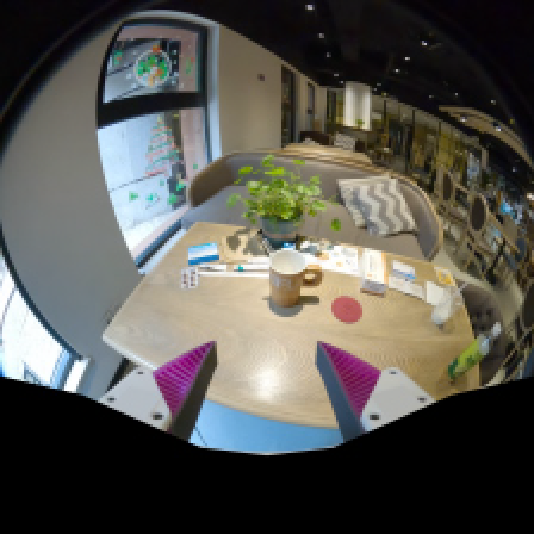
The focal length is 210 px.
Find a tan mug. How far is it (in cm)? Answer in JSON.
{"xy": [289, 282], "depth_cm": 46.4}
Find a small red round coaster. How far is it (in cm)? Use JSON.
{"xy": [346, 308], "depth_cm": 53.1}
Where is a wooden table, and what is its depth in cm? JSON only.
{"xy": [239, 334], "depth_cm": 47.4}
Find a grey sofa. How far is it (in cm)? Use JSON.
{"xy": [320, 222], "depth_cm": 130.0}
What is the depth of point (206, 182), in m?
1.427
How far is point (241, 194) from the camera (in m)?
1.529
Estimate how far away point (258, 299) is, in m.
0.559
